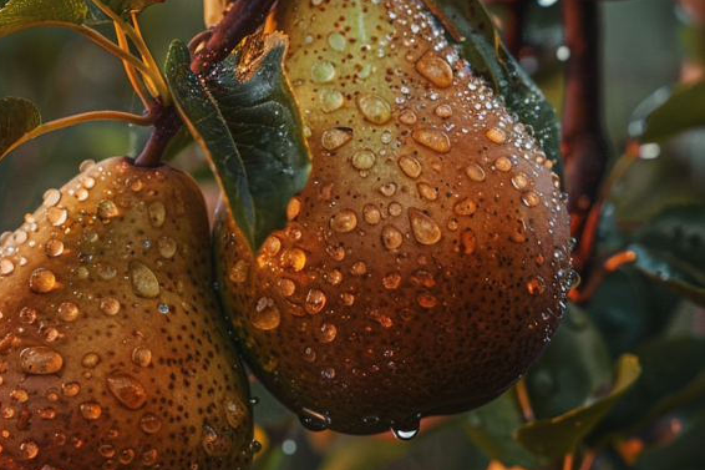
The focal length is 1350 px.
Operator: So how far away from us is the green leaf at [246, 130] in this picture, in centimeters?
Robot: 25.1 cm.
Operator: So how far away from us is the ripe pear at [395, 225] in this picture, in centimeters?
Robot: 26.3 cm.
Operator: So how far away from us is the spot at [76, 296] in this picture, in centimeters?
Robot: 27.0 cm.
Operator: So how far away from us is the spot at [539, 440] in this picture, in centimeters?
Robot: 34.4 cm.
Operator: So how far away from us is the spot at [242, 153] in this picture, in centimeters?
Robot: 24.7 cm.
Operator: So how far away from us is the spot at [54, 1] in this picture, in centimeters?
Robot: 25.7 cm.
